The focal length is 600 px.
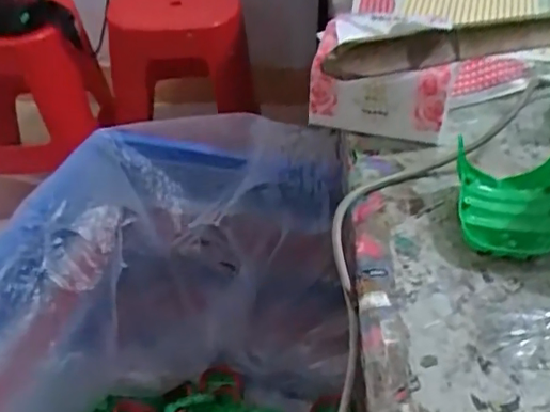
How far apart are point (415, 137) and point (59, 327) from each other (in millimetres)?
567

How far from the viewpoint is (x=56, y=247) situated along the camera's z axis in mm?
837

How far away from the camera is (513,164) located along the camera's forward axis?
536mm

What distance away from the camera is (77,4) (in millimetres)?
1048

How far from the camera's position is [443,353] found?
0.393 metres

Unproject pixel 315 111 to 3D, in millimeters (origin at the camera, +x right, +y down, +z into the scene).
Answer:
(37, -85, 539)

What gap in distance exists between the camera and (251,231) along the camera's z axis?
88.6 cm

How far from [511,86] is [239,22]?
1.875ft

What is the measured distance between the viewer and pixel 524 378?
1.236ft

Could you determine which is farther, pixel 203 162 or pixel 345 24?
pixel 203 162

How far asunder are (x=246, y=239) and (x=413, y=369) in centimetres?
53.5

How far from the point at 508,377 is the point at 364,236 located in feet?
0.491

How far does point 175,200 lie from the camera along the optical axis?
37.13 inches

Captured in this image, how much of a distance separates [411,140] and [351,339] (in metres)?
0.193

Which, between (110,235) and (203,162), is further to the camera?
(203,162)

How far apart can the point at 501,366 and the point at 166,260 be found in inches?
25.05

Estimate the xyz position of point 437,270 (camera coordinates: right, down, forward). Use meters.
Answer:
(0.122, 0.049, 0.443)

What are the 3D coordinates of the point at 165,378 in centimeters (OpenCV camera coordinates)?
(-18.4, 28.8, 100.8)

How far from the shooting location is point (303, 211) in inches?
33.89

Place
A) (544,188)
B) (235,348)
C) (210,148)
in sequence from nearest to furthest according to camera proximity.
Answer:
(544,188), (210,148), (235,348)

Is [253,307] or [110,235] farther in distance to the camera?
[253,307]

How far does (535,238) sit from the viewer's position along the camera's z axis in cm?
44.0

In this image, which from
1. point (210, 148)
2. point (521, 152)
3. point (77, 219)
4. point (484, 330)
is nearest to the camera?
point (484, 330)
